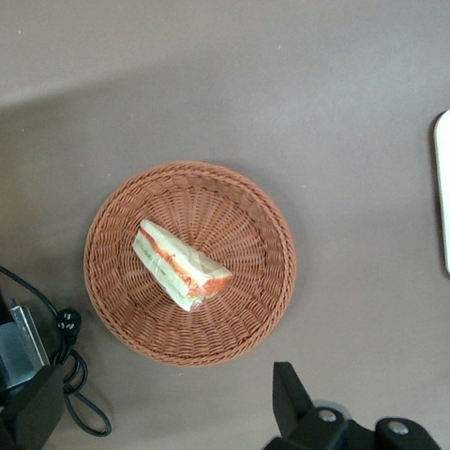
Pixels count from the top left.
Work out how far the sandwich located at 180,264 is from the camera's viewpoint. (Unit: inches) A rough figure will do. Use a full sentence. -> The sandwich located at 180,264 sits 18 inches from the camera.
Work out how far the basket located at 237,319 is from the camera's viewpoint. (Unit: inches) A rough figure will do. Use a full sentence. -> The basket located at 237,319 sits 22 inches from the camera.
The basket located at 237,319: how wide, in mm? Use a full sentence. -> Edge to edge, the basket located at 237,319 spans 293 millimetres.
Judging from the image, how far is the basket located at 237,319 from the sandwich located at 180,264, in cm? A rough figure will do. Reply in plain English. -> Straight-line distance, the basket located at 237,319 to the sandwich located at 180,264: 15 centimetres.
